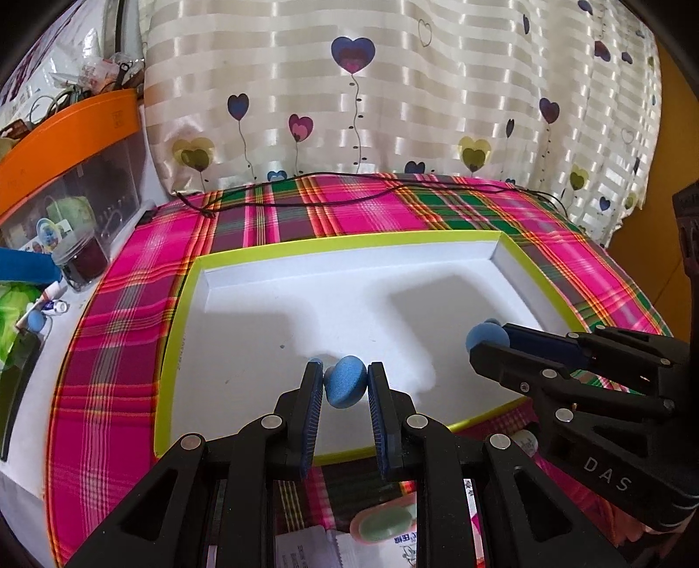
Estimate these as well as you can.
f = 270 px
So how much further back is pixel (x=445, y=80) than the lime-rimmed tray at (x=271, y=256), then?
About 4.9 inches further away.
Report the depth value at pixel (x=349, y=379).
I'd estimate 4.5 inches.
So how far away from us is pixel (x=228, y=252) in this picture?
I'd say 7.6 inches.
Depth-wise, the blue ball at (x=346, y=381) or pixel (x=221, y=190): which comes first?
Going with the blue ball at (x=346, y=381).
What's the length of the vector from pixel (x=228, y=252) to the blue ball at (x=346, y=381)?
My estimate is 5.6 inches.
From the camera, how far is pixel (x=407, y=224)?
Roughly 11.7 inches from the viewpoint.
